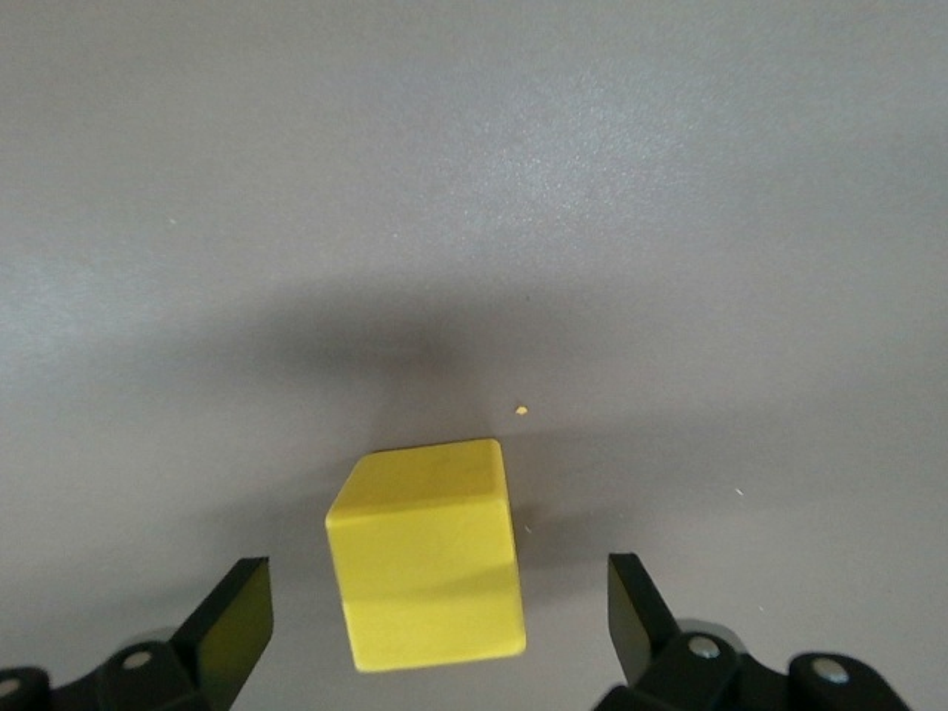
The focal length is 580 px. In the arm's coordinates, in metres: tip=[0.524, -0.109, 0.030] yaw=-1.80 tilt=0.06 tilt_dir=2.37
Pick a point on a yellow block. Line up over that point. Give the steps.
Yellow block: pixel (419, 532)
Where the gripper would land: (439, 566)
Error right in the image ≈ -0.005 m
Error up in the image ≈ 0.012 m
Image right, in the arm's axes = (cos(yaw), sin(yaw)) = (cos(-1.80), sin(-1.80)) = (-0.227, -0.974)
Image up, in the arm's axes = (-sin(yaw), cos(yaw)) = (0.974, -0.227)
Move = error right × image right + error up × image up = -0.005 × (-0.227, -0.974) + 0.012 × (0.974, -0.227) = (0.013, 0.002) m
New position = tip + move = (0.524, -0.109) + (0.013, 0.002) = (0.537, -0.107) m
Distance to move = √(0.013² + 0.002²) = 0.013 m
Already lined up (within 0.02 m)? 0.013 < 0.02, so yes
